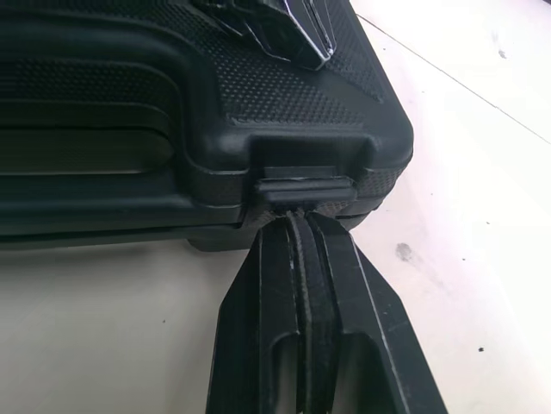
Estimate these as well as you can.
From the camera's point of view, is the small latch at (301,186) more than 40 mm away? Yes
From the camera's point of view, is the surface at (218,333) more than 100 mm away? No
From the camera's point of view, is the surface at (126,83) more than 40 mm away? Yes
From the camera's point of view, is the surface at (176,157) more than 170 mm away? No
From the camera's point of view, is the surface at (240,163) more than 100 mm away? No
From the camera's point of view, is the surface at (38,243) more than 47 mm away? Yes
